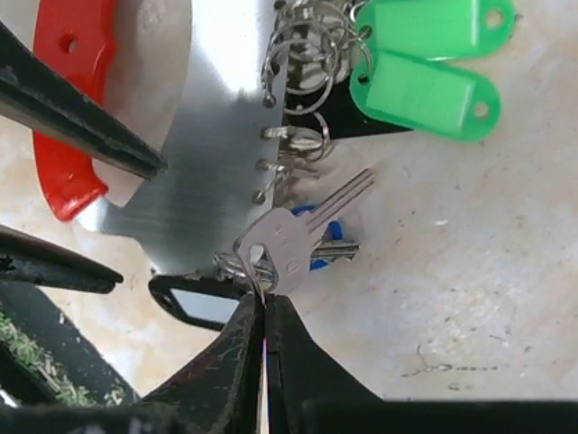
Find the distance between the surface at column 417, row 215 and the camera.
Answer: 18.3 centimeters
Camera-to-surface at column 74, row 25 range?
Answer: 18.4 centimeters
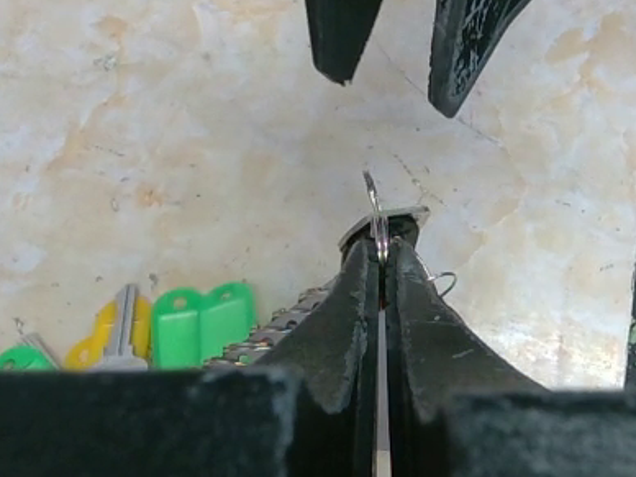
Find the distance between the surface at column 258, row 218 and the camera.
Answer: 27.8 centimeters
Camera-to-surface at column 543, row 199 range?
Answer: 26.6 centimeters
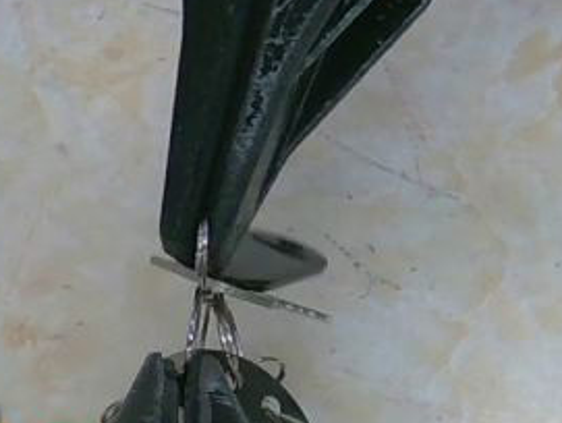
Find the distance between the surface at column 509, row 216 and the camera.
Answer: 27.8 centimeters
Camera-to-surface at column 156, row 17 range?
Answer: 35.5 centimeters
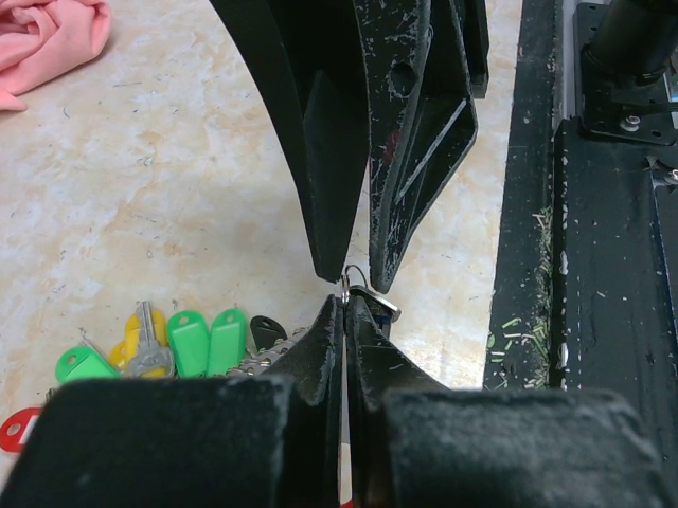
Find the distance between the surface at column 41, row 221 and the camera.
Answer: 28.4 centimeters
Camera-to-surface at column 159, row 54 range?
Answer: 38.7 centimeters
